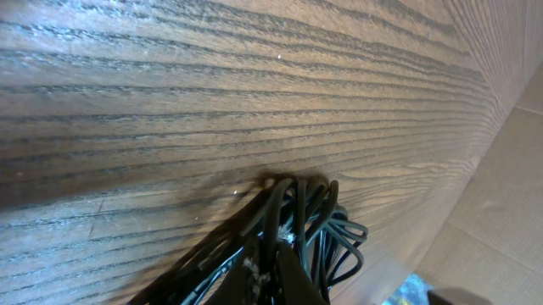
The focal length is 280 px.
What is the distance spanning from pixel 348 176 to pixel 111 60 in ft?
0.536

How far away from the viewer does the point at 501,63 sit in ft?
1.259

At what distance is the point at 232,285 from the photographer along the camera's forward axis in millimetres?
61

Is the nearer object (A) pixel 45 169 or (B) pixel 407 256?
(A) pixel 45 169

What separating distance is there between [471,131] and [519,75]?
9.31 inches

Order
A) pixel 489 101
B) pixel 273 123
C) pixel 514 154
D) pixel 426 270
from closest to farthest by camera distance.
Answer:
pixel 273 123 → pixel 489 101 → pixel 514 154 → pixel 426 270

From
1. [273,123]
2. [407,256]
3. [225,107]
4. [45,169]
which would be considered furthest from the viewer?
[407,256]

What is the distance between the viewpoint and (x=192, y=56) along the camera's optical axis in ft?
0.263

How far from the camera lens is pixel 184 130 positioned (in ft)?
0.293

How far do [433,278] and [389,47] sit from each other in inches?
39.48

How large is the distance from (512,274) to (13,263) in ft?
3.588

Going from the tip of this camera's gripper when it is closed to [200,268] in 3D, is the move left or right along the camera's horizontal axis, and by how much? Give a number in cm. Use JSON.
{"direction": "left", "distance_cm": 3.1}

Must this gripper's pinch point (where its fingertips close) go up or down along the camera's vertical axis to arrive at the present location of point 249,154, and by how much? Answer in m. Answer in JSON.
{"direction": "up", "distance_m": 0.033}

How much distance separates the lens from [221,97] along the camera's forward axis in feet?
0.305

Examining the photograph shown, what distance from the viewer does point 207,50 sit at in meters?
0.082

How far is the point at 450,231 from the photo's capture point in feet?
2.854

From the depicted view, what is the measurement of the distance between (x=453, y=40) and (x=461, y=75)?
0.075 meters

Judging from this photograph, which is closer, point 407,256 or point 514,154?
point 407,256

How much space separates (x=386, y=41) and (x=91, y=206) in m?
0.155

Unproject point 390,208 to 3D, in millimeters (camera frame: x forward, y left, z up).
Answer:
(319, -137, -65)

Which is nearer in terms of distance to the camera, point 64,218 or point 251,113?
point 64,218

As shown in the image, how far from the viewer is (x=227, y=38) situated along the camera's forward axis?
0.085 meters

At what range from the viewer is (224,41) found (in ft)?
0.279

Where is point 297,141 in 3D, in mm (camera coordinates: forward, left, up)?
(134, -12, 5)

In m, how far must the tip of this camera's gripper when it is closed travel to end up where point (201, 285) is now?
0.045

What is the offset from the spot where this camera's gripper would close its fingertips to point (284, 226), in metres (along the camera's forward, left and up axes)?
(0.034, -0.007, -0.001)

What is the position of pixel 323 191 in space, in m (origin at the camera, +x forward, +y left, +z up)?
(0.156, -0.029, -0.021)
